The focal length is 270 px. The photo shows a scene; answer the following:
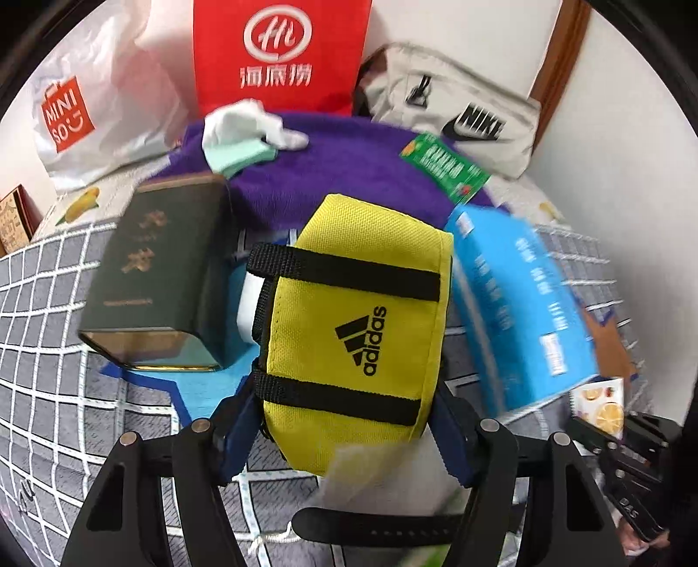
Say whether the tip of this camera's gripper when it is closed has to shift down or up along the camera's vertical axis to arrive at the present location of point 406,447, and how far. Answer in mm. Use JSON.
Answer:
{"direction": "down", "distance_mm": 24}

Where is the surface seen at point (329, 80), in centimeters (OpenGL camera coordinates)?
(-2.1, 30.0, -27.0)

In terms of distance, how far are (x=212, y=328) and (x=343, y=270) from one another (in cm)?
8.3

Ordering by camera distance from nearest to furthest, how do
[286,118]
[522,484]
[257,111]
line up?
1. [522,484]
2. [257,111]
3. [286,118]

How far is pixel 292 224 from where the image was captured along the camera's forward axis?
20.7 centimetres

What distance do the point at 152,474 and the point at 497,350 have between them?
0.188m

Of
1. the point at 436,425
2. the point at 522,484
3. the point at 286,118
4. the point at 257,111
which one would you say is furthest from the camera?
the point at 286,118

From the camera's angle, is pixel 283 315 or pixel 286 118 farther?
pixel 286 118

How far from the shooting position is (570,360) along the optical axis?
4.87 inches

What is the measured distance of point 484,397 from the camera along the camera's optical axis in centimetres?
16.4

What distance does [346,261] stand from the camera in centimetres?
9.5

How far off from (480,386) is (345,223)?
15.1 centimetres

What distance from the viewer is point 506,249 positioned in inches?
6.50

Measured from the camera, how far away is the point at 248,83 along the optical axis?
25.0 centimetres

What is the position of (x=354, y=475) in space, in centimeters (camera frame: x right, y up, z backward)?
(0.4, -7.2, -9.6)

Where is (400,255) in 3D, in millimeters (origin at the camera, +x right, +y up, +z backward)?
(20, 17, -96)

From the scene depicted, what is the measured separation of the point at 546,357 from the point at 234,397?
0.164 meters

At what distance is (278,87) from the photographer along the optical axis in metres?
0.265

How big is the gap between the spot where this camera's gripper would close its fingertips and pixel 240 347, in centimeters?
7.2

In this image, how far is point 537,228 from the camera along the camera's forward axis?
0.920 ft

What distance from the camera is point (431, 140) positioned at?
0.977ft

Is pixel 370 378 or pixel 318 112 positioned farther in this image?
pixel 318 112

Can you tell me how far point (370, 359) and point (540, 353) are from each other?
0.110m

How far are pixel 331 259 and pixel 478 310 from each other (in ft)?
0.419

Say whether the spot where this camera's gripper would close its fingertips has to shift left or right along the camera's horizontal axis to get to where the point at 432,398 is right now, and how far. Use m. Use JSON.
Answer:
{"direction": "right", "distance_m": 0.034}

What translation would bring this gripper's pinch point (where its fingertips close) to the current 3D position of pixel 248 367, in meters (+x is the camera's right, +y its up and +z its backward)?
(-0.059, -0.005, -0.022)

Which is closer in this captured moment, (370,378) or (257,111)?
(370,378)
